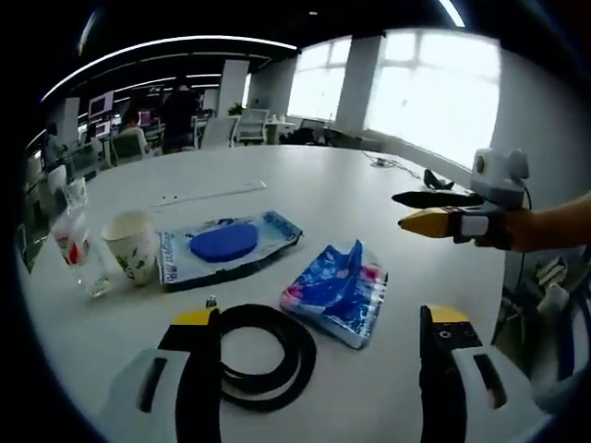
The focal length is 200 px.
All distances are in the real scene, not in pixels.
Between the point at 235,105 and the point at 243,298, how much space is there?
383.2 centimetres

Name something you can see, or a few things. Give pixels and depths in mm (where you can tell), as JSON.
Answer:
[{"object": "coiled black cable", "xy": [263, 355]}, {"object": "wide white tabletop", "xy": [305, 194], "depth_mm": 483}, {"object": "paper cup", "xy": [132, 245]}, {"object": "clear plastic bottle", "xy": [74, 245]}, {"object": "crumpled blue snack packet", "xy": [337, 291], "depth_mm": 206}]

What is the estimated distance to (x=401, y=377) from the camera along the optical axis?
0.466 ft

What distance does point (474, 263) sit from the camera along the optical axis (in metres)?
0.342

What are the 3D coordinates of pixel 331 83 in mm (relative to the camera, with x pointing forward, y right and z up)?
(2816, 325, 2586)

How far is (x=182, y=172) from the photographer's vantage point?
51.8cm

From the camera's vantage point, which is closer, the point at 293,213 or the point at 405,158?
the point at 293,213

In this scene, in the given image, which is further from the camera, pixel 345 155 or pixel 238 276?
pixel 345 155

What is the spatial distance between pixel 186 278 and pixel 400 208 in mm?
533

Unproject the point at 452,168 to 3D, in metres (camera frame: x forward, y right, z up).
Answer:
(1.642, 1.479, 0.629)

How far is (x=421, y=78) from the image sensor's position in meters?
1.584

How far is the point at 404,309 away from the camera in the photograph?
224 millimetres

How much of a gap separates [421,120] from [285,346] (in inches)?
99.01

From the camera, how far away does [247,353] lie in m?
0.149

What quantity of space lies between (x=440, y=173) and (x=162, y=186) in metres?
2.310

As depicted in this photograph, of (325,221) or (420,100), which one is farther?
(420,100)

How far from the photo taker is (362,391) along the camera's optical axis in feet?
0.428

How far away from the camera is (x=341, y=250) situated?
31.3 cm
